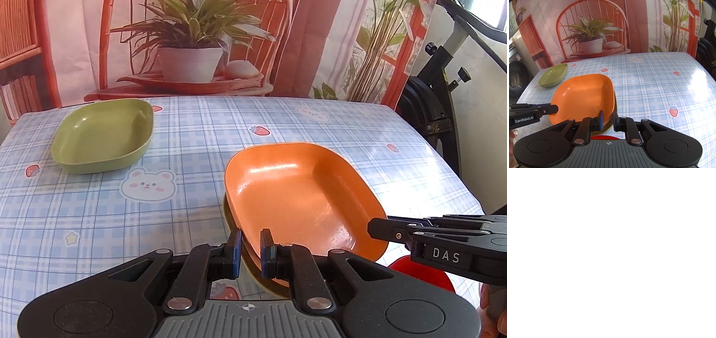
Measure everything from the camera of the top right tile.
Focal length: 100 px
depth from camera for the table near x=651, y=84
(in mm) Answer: 270 millimetres, roughly.
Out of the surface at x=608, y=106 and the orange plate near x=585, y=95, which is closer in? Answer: Should be the surface at x=608, y=106.
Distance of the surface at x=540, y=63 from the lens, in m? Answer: About 0.609 metres from the camera.
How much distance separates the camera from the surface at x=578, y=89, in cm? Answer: Roughly 23.0 centimetres.
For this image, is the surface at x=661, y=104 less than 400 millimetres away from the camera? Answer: Yes.
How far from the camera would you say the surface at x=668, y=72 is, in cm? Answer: 29.2 centimetres or so.
